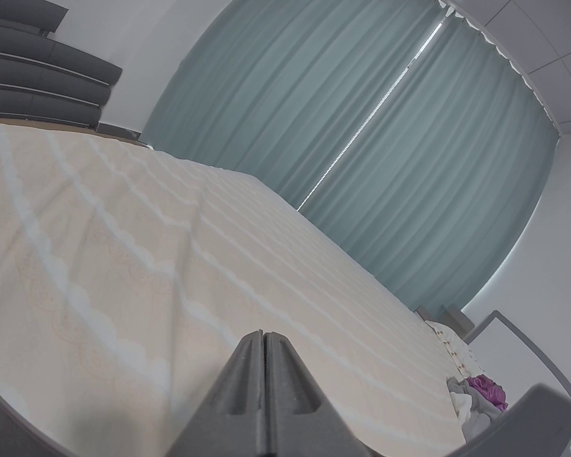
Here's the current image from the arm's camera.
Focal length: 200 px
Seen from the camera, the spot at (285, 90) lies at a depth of 1.28 metres.
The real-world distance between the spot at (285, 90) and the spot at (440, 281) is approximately 1.88 metres.
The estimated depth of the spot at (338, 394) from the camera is 0.17 metres.
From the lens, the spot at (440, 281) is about 1.36 metres away.
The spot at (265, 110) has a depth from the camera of 1.33 metres.
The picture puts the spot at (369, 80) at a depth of 1.18 metres.
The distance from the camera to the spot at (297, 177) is 1.38 metres.
